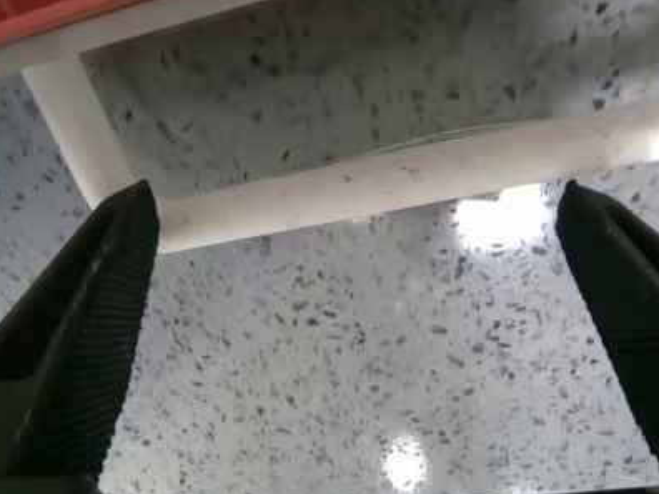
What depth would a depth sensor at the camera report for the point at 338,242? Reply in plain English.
The camera is 15.7 cm from the point at 338,242.
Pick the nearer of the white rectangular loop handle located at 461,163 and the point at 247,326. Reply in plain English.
I'd say the white rectangular loop handle located at 461,163.
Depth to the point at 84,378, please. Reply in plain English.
8.0 cm, roughly.
